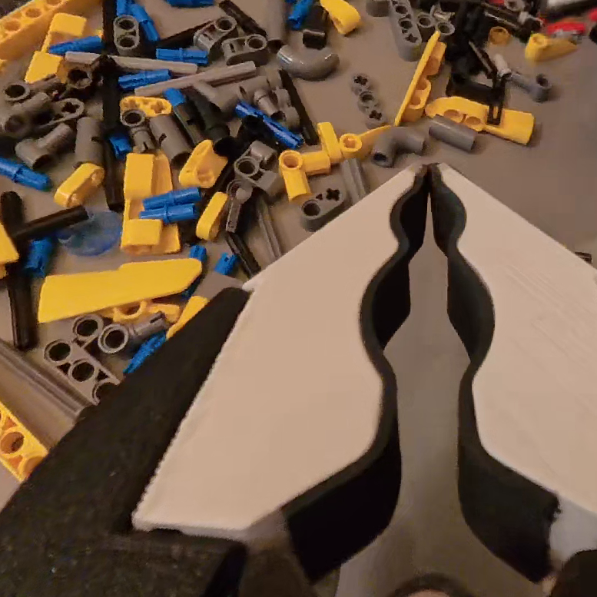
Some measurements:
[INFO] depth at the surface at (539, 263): 9.5 cm
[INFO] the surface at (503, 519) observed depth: 7.2 cm
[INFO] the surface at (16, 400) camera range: 17.5 cm
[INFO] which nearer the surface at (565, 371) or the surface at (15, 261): the surface at (565, 371)
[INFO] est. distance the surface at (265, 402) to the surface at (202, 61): 16.6 cm
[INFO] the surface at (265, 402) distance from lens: 8.1 cm
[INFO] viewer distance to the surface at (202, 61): 21.6 cm
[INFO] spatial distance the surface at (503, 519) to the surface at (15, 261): 14.6 cm
